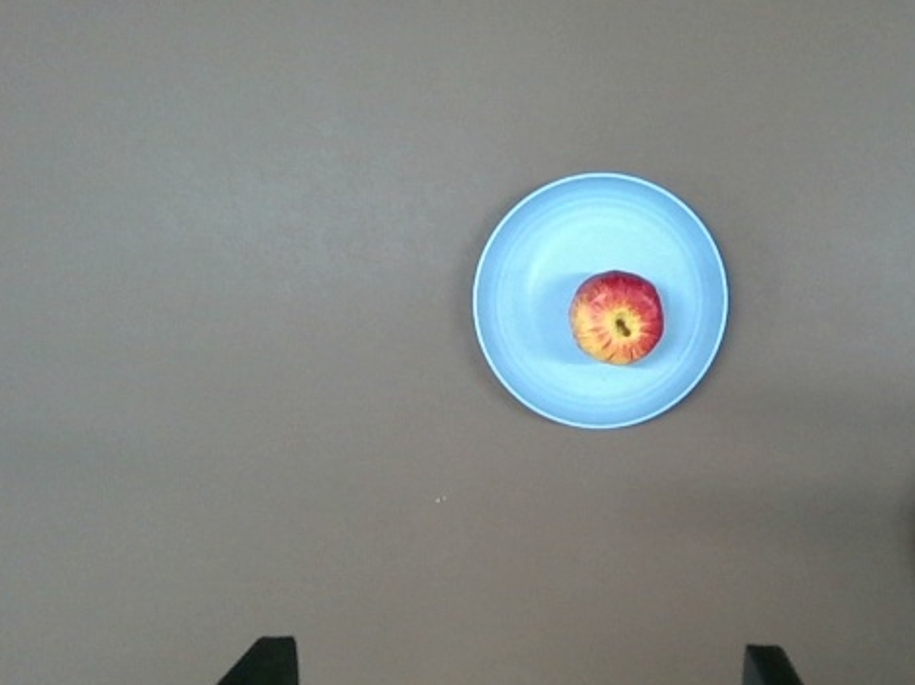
### width of the plate @ (524, 298) (centimeters)? Round it.
20 cm

### How wide does the hand have to open to take the apple @ (618, 318) (centimeters)? Round it.
7 cm

